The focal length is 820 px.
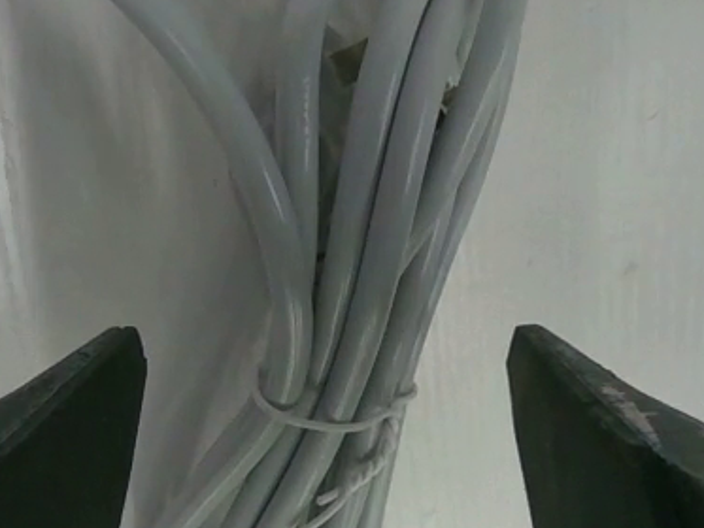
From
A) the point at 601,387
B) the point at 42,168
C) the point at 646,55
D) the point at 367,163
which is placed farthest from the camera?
the point at 646,55

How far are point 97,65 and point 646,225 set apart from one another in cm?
13.0

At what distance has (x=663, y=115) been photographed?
0.19 m

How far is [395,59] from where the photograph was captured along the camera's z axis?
13.0 centimetres

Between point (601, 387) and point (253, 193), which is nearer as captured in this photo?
point (601, 387)

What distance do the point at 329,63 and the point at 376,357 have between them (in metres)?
0.06

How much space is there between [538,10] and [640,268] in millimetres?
69

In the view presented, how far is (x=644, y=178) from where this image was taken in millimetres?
191

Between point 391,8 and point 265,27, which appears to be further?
point 265,27

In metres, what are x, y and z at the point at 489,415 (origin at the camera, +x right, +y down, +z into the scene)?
(0.034, 0.038, 0.204)

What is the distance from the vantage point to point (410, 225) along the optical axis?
0.454 ft

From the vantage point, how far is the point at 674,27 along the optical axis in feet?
0.59

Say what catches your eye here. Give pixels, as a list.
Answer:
- cord (382, 146)

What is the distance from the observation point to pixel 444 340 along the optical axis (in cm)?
19.4

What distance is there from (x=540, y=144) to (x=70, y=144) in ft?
0.33

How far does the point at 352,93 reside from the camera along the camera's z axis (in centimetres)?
13.7

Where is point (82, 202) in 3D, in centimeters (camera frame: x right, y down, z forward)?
(-5.4, -1.2, 16.3)

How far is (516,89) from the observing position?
6.94 inches
